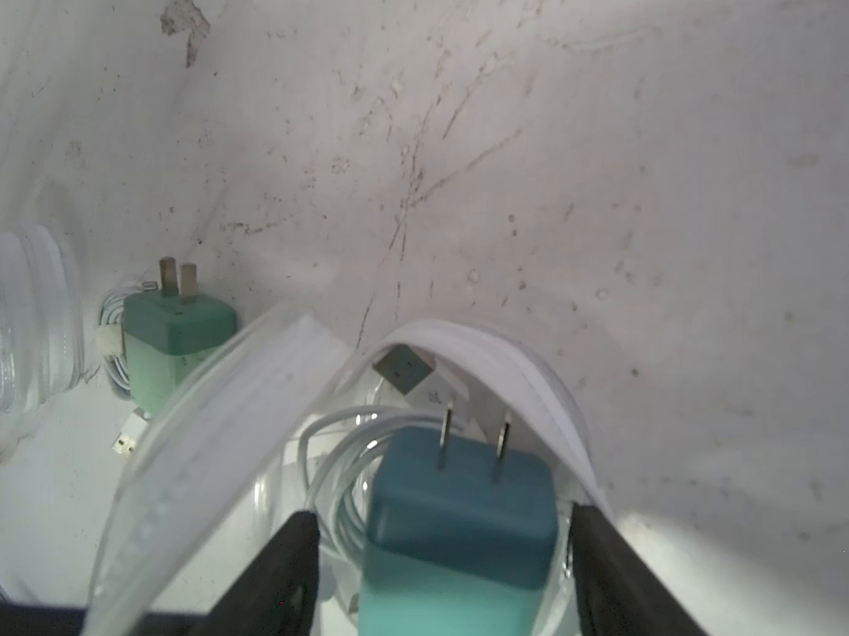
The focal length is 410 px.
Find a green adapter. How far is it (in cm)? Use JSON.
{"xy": [179, 324], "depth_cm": 15.6}
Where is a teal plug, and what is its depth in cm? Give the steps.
Pixel: (461, 528)
Edge pixels: (367, 536), (547, 577)
Size in pixels = sqrt((547 - 367)^2 + (577 - 536)^2) = 185 px
Physical size: about 4.0 cm
Distance = focal length * physical size / size in pixels = 410 * 4.0 / 185 = 8.9 cm
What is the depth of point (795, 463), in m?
0.09
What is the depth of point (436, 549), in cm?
9.1
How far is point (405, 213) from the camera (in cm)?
12.8
